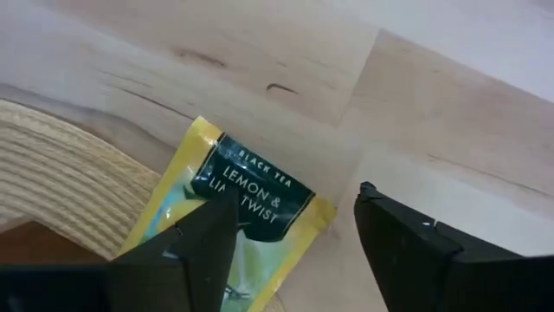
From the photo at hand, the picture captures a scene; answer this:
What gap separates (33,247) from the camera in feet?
0.369

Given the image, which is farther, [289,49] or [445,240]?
[289,49]

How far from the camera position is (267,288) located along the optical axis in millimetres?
124

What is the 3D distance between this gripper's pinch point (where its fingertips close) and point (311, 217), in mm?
15

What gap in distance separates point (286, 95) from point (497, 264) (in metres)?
0.089

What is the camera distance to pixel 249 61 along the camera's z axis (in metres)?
0.117

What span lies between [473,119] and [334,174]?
62 mm

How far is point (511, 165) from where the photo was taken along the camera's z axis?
0.118 meters

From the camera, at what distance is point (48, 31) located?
118mm

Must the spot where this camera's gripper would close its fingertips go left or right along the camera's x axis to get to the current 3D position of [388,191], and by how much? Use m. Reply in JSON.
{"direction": "right", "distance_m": 0.038}

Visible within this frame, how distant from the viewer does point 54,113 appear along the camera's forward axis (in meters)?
0.121

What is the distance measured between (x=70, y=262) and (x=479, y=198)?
175 mm

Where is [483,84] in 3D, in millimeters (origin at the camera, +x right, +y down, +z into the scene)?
(86, -29, 115)

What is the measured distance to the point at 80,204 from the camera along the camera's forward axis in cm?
12.3

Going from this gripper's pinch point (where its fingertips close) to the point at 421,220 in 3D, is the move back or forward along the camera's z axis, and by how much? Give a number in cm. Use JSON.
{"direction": "back", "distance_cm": 3.4}

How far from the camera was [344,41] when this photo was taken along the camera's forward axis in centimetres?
11.5

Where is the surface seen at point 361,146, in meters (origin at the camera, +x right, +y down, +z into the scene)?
(0.036, -0.004, 0.119)

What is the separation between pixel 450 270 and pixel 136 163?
0.118 m

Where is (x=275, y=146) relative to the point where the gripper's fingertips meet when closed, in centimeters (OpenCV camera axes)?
(-1.0, -2.2, 1.1)

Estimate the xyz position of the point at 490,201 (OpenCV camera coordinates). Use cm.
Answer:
(9.3, 2.0, 12.0)

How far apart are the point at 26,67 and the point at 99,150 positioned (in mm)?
47

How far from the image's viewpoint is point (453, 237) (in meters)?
0.066

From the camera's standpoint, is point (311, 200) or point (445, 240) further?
point (311, 200)

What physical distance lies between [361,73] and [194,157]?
78 millimetres
